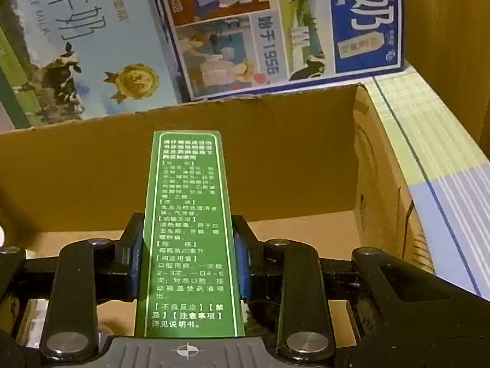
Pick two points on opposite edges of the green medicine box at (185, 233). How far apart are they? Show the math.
True size ≈ 2.7 cm
Edges: (142, 231), (234, 237)
Size in the image = √((234 − 142)² + (237 − 231)²) = 92 px
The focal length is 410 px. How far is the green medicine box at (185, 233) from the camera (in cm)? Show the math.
Distance = focal length × true size / size in the image = 410 × 2.7 / 92 = 12.0 cm
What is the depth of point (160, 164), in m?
0.14
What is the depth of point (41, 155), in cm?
32.2
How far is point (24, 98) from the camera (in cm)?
45.2
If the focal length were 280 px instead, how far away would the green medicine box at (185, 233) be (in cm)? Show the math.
Distance = focal length × true size / size in the image = 280 × 2.7 / 92 = 8.2 cm
